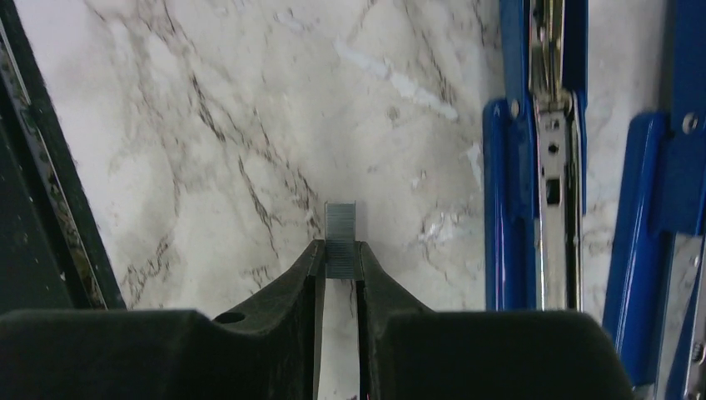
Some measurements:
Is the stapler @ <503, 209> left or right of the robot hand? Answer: right
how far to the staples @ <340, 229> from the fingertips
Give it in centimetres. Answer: around 1.3 centimetres
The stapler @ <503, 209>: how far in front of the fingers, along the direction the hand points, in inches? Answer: around 0.5 inches
